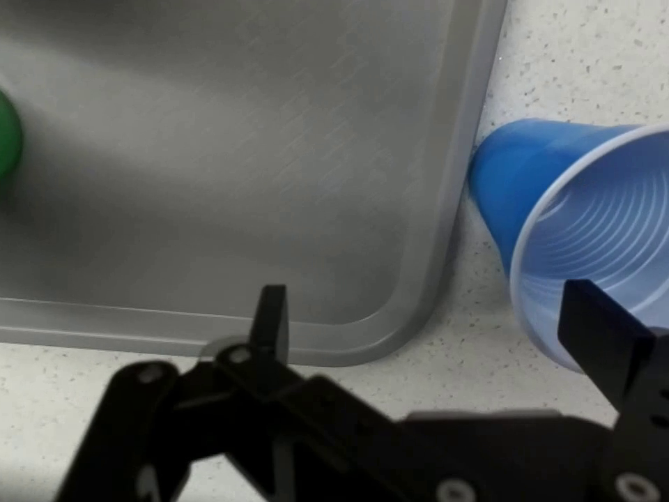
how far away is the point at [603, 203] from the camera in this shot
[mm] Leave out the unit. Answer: 248
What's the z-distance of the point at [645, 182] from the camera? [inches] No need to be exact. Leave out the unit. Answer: 9
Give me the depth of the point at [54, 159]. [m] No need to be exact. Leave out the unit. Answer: 0.26
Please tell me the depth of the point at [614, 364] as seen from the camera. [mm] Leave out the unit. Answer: 133
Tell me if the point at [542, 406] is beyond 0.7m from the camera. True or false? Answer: False
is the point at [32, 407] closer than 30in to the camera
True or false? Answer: True
